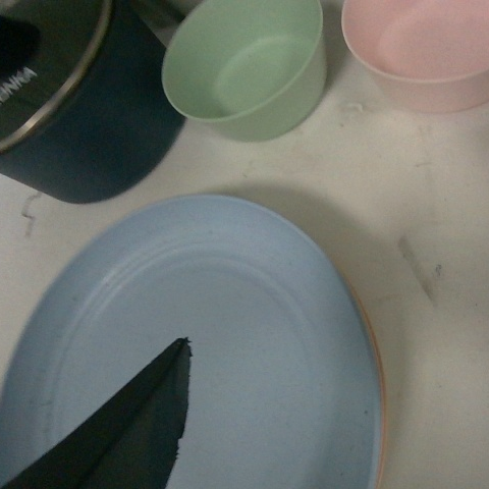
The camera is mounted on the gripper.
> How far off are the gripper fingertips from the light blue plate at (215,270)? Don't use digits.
Seventeen centimetres.
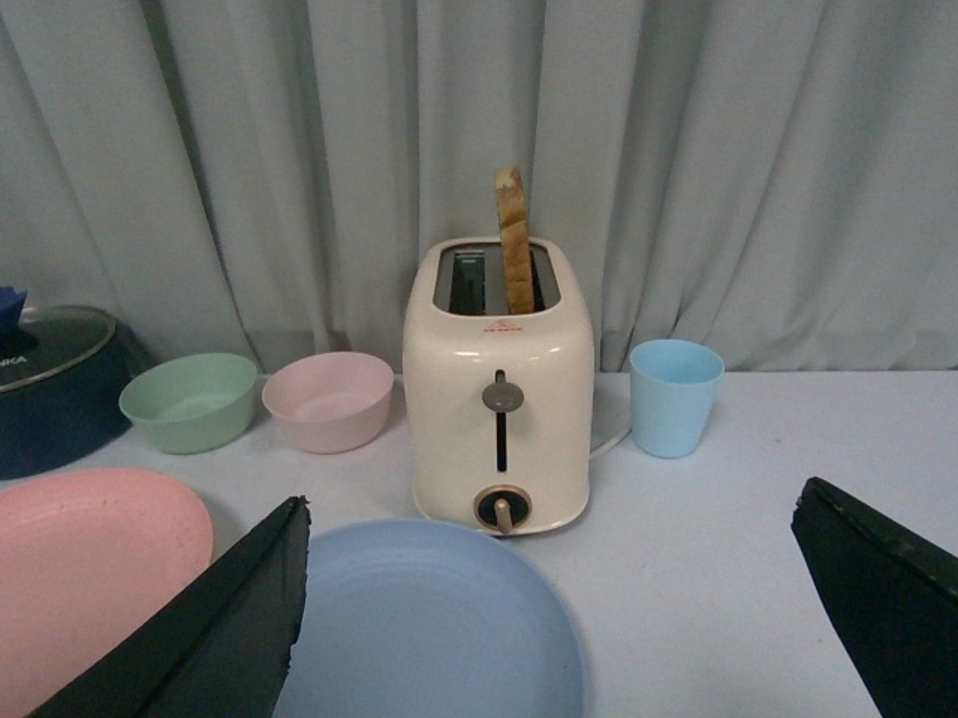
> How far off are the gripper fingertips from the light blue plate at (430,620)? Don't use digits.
Thirty-one centimetres.
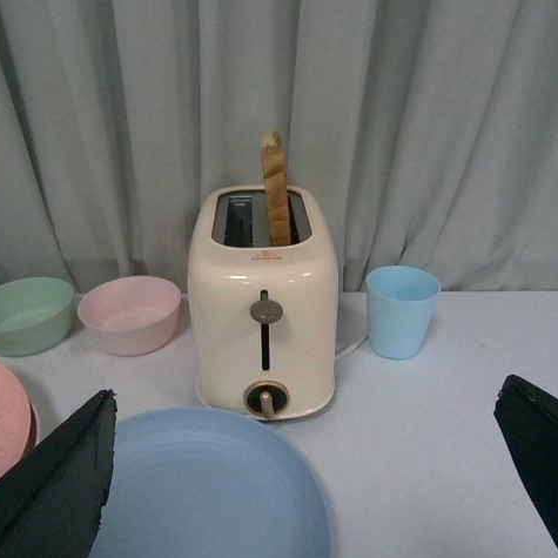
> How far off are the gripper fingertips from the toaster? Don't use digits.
Twenty-six centimetres.
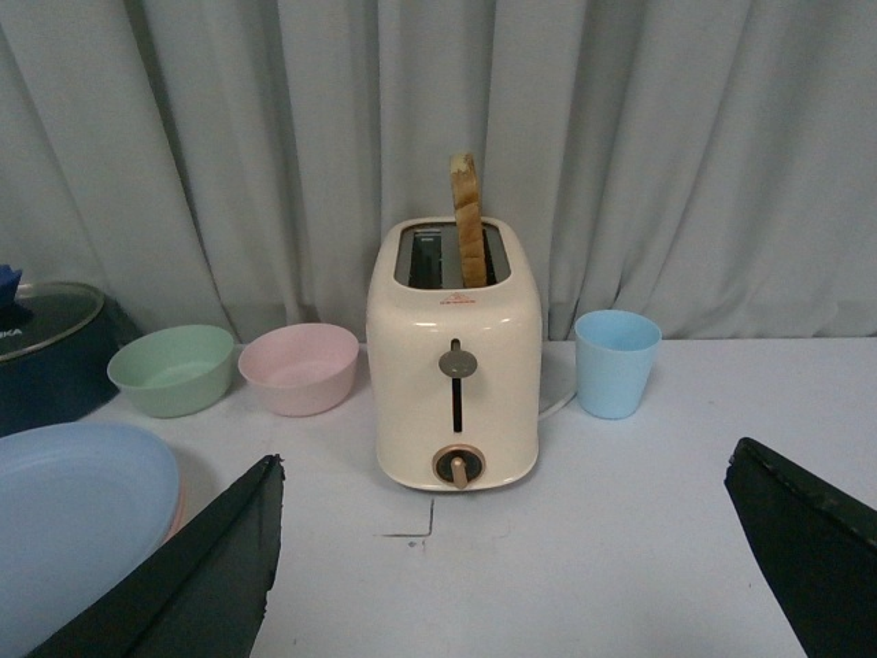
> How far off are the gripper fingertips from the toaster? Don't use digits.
Twenty-six centimetres.
